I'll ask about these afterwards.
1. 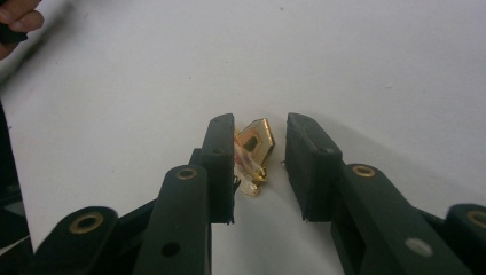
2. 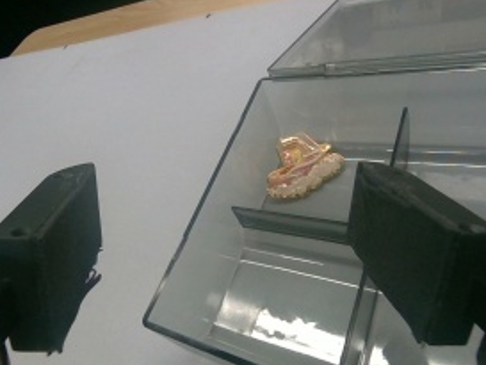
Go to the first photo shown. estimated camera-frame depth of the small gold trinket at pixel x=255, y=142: 108 millimetres
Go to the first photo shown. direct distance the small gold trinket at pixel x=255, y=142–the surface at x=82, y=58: 208 millimetres
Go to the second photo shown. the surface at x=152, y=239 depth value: 211 millimetres
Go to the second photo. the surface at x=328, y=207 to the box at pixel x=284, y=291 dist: 44 millimetres
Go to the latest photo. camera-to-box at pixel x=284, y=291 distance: 167 millimetres
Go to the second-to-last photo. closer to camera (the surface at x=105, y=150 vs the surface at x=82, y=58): The surface at x=105, y=150
